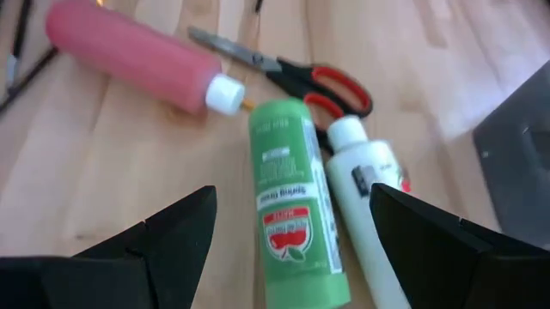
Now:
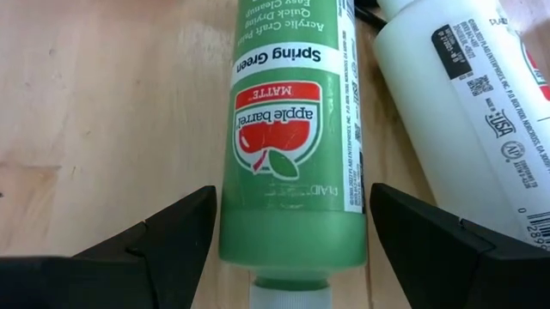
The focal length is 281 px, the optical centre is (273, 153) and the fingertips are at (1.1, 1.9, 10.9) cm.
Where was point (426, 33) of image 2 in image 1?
[349, 169]
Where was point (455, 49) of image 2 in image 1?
[363, 181]
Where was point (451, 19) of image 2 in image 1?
[361, 163]
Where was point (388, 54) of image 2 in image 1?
[332, 177]
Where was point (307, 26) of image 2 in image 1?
[295, 174]
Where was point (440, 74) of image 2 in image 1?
[356, 195]
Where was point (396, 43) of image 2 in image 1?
[336, 172]
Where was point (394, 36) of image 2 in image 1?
[334, 167]
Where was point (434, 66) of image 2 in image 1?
[353, 190]
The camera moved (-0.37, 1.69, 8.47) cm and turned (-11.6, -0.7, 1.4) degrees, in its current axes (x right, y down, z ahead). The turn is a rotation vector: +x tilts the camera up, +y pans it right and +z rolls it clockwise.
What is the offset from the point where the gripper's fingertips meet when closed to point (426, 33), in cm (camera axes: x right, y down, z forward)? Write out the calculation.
In image 1: (349, 169)
Lens distortion: small
Corrected for the turn = (349, 169) rotated by (11.6, 0.7, -1.4) degrees = (353, 110)
Parallax in y = 110 - 33 = 77 px
Pixels from centre = 110 - 153 = -43 px
Depth = (focal length * move down - pixels from centre * move ahead) / parallax = (281 * 1.69 - (-43) * 8.47) / 77 = (474.89 - (-364.21)) / 77 = 839.1 / 77 = 10.9 cm
Right of the camera = (x - centre x) * depth / focal length = (426 - 273) * 10.9 / 281 = 5.9 cm
Down from the camera = (y - centre y) * depth / focal length = (33 - 153) * 10.9 / 281 = -4.7 cm
Offset = (right, down, depth) - fingertips = (5.9, -4.7, 10.9) - (1.1, 1.9, 10.9) = (4.8, -6.6, 0.0) cm
Between the fingers? no
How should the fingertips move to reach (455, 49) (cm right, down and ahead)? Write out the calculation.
In image 1: (363, 181)
Lens distortion: small
Corrected for the turn = (363, 181) rotated by (11.6, 0.7, -1.4) degrees = (367, 122)
Parallax in x = 367 - 455 = -88 px
Pixels from centre = 367 - 273 = 94 px
Depth = (focal length * move right - pixels from centre * move ahead) / parallax = (281 * (-0.37) - 94 * 8.47) / (-88) = (-103.97 - 796.18) / (-88) = -900.15 / (-88) = 10.2 cm
Right of the camera = (x - centre x) * depth / focal length = (455 - 273) * 10.2 / 281 = 6.6 cm
Down from the camera = (y - centre y) * depth / focal length = (49 - 153) * 10.2 / 281 = -3.8 cm
Offset = (right, down, depth) - fingertips = (6.6, -3.8, 10.2) - (1.1, 1.9, 10.9) = (5.5, -5.7, -0.7) cm
Between the fingers? no
